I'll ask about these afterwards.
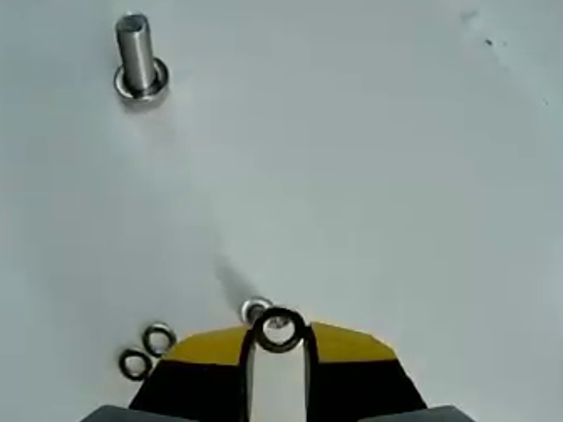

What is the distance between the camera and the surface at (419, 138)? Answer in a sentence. The range from the camera to the surface at (419, 138) is 25.1 cm.
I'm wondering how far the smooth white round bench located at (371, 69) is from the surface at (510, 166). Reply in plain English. Straight-line distance, the surface at (510, 166) to the smooth white round bench located at (371, 69): 15.5 cm.
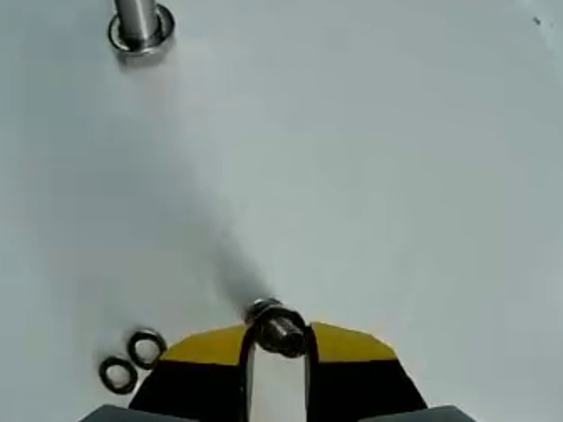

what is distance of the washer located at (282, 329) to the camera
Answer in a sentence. The washer located at (282, 329) is at a depth of 12.1 cm.
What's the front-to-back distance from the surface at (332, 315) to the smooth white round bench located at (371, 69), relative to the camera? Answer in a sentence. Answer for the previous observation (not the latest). The depth gap between the surface at (332, 315) and the farther smooth white round bench located at (371, 69) is 5.8 cm.
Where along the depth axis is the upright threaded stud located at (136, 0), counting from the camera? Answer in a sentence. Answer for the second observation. The photo places the upright threaded stud located at (136, 0) at a depth of 12.3 cm.
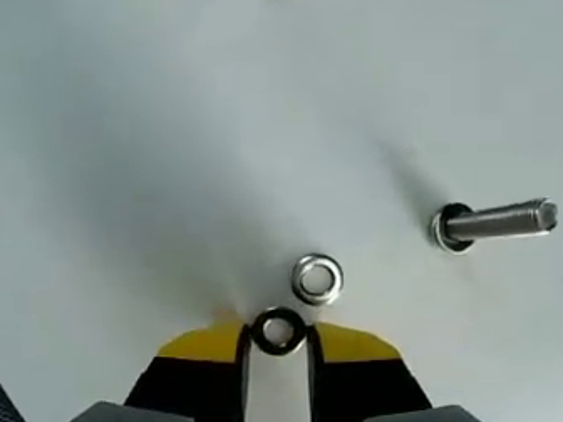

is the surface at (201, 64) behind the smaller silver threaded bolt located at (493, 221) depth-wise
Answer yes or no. yes
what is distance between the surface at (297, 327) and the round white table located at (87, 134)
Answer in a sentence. The straight-line distance between the surface at (297, 327) and the round white table located at (87, 134) is 11.3 cm.
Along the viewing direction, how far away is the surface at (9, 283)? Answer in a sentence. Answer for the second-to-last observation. By my estimate, the surface at (9, 283) is 13.2 cm from the camera.
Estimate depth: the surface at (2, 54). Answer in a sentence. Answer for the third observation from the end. The distance between the lens and the surface at (2, 54) is 19.2 cm.
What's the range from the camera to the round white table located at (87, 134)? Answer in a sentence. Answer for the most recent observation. The camera depth at the round white table located at (87, 134) is 12.9 cm.
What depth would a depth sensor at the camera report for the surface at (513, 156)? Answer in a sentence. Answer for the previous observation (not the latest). The camera's distance to the surface at (513, 156) comes out to 20.6 cm.
